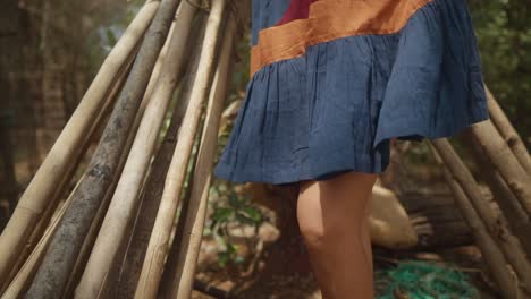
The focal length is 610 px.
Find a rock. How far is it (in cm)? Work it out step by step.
Position in the image: (390, 221)
Opposite edges: (374, 186), (402, 248)
Span in the image = √((402 - 374)² + (248 - 186)²) = 68 px
Physical span ≈ 15.0 cm
Distance from the camera = focal length · physical span / span in the image = 610 · 15.0 / 68 = 134.6 cm
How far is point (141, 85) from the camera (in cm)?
102.4
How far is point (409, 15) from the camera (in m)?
0.848
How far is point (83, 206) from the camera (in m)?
0.919
